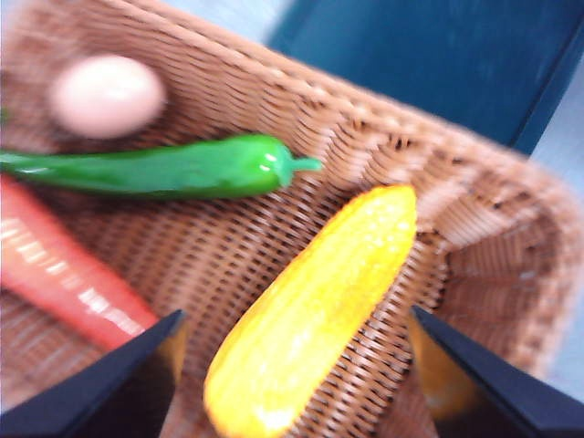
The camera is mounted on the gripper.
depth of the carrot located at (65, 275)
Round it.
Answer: It's about 21 cm away.
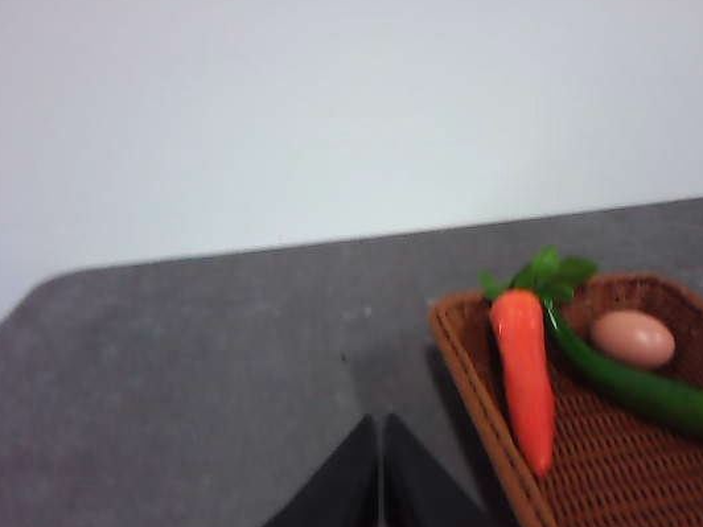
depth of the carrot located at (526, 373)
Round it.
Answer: It's about 39 cm away.
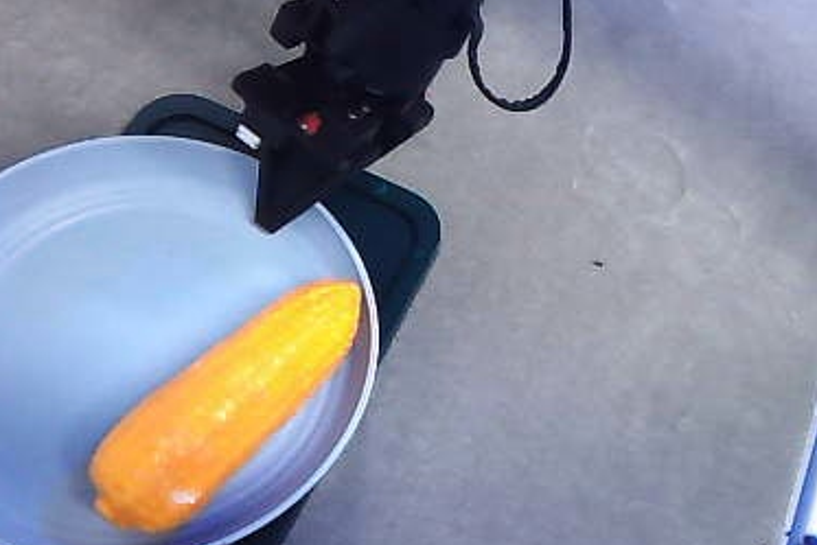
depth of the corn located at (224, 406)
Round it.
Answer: It's about 40 cm away.
